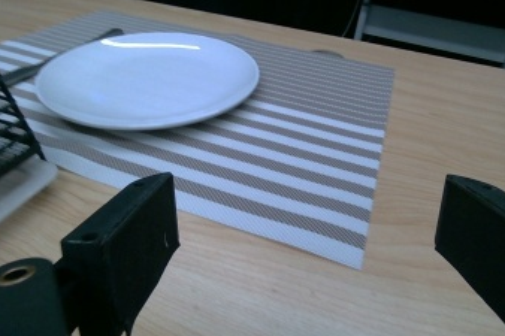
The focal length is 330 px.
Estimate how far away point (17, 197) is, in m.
0.202
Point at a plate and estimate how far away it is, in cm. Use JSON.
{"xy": [150, 73], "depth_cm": 33.8}
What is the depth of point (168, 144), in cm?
26.1
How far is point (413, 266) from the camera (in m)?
0.191
